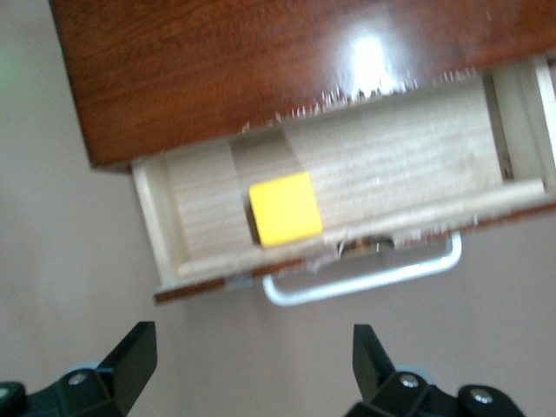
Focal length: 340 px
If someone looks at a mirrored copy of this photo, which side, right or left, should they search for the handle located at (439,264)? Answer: left
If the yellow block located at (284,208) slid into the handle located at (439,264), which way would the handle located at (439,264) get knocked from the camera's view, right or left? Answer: right
